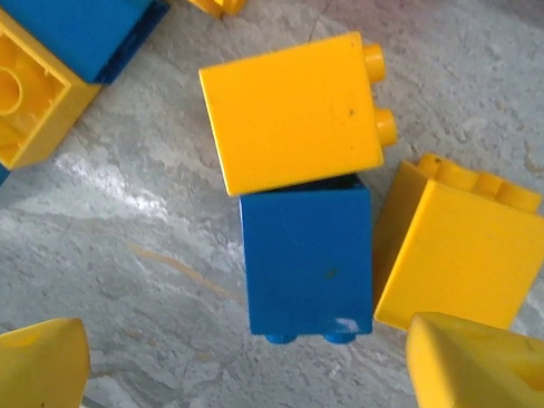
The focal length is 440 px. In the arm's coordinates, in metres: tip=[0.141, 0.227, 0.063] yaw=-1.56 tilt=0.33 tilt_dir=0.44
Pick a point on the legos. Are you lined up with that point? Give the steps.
Legos: pixel (295, 113)
Where the gripper would land: (257, 301)
Error right in the image ≈ 0.011 m
Error up in the image ≈ 0.048 m
Image right, in the arm's axes = (cos(yaw), sin(yaw)) = (cos(-1.56), sin(-1.56)) = (0.011, -1.000)
Image up, in the arm's axes = (-sin(yaw), cos(yaw)) = (1.000, 0.011)
Move = error right × image right + error up × image up = 0.011 × (0.011, -1.000) + 0.048 × (1.000, 0.011) = (0.048, -0.010) m
Goal = tip + move = (0.141, 0.227) + (0.048, -0.010) = (0.189, 0.217) m
Distance to move = √(0.048² + (-0.010)²) = 0.049 m
Lined up (within 0.02 m)? 0.049 ≥ 0.02, so no
